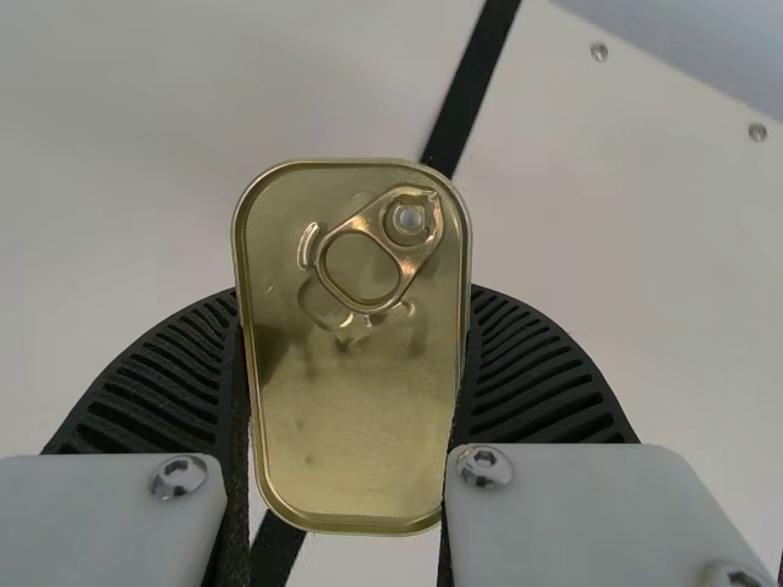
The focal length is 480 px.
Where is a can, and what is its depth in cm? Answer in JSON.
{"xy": [351, 247], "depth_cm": 10.0}
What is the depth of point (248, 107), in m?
0.29
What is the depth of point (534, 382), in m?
0.09
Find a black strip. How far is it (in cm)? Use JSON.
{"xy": [460, 107], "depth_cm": 31.3}
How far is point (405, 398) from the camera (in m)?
0.11
